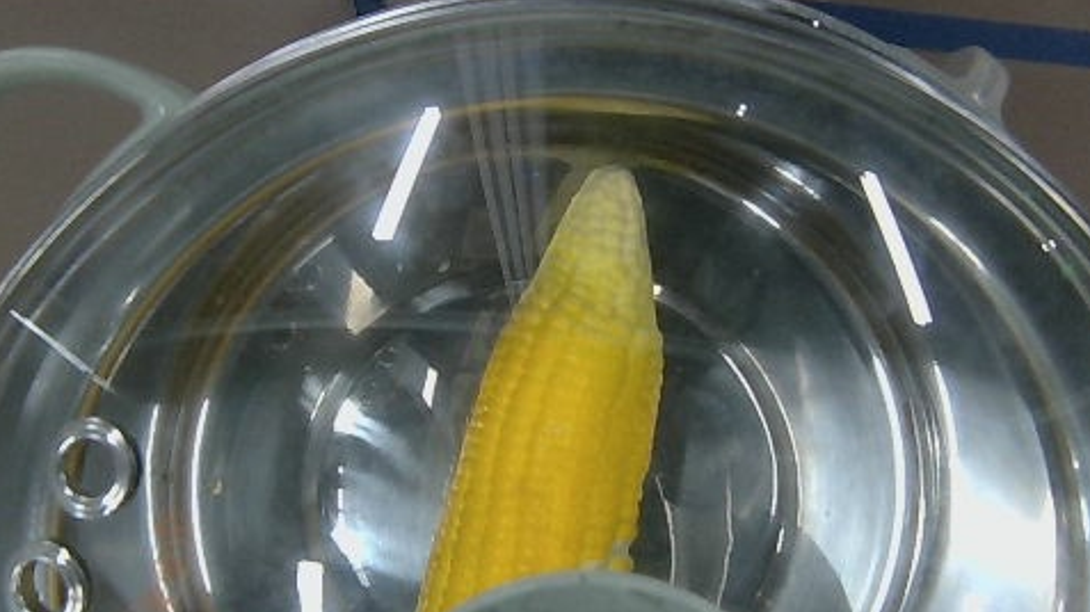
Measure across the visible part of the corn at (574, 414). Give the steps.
Real size ≈ 4.0 cm
Opposite edges: (481, 389), (651, 436)
Size in the image = √((651 - 481)² + (436 - 389)²) = 176 px
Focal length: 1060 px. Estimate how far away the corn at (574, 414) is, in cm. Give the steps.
Distance = focal length · real size / size in the image = 1060 · 4.0 / 176 = 24.1 cm
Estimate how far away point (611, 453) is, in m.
0.237
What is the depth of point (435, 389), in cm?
28.0
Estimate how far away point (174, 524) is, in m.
0.235
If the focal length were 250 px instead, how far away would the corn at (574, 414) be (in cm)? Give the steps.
Distance = focal length · real size / size in the image = 250 · 4.0 / 176 = 5.7 cm
